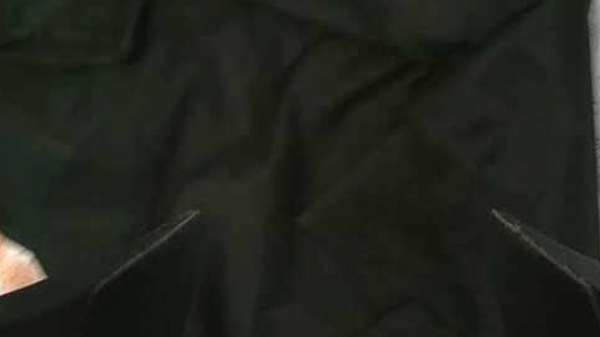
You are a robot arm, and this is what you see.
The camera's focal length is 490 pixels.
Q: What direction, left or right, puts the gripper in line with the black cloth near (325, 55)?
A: Left, I think.
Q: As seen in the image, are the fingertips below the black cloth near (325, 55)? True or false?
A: True.
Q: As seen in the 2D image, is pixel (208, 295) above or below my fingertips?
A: In the 2D image, pixel (208, 295) is below the fingertips.
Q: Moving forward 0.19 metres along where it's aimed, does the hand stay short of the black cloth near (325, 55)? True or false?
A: false
